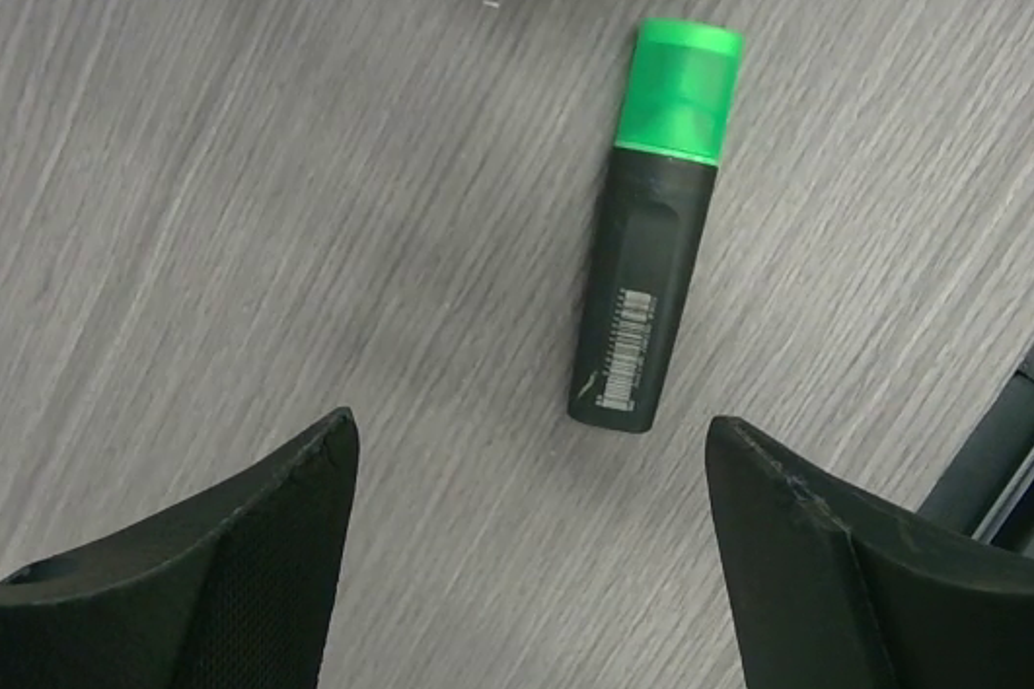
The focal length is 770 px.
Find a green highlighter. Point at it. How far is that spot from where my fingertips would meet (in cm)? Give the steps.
Where the fingertips would meet: at (539, 427), depth ≈ 14.9 cm
Green highlighter: at (682, 76), depth ≈ 18.5 cm
Forward = object depth - fingertip depth = 18.5 - 14.9 = 3.6 cm
Right of the fingertips ≈ 3.4 cm
Down from the fingertips ≈ -8.0 cm
Straight-line distance = √(forward² + right² + down²) = √(3.6² + 3.4² + (-8.0)²) = 9.4 cm
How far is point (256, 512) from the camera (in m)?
0.094
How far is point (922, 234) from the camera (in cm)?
20.5
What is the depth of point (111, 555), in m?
0.079
